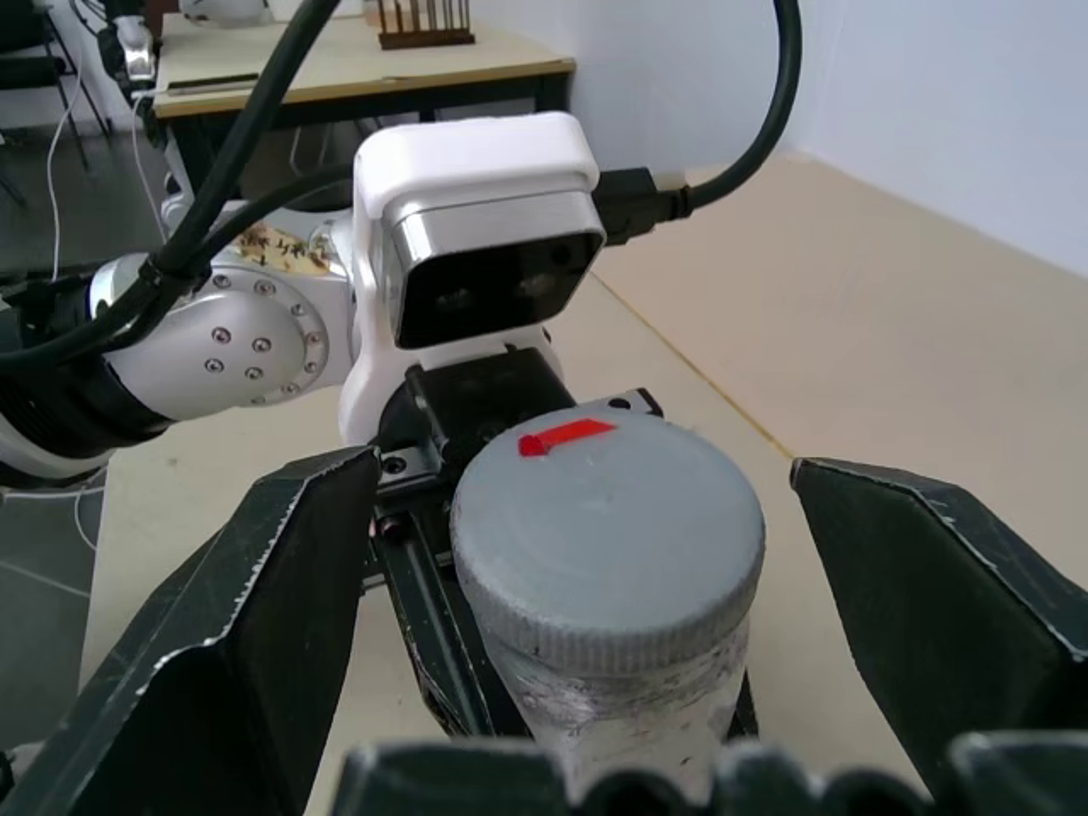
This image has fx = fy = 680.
Report the depth value at the lid. I need it in meters.
0.098
i wonder if the lid is wider than 0.07m
Write 1 for yes and 0 for no.
0
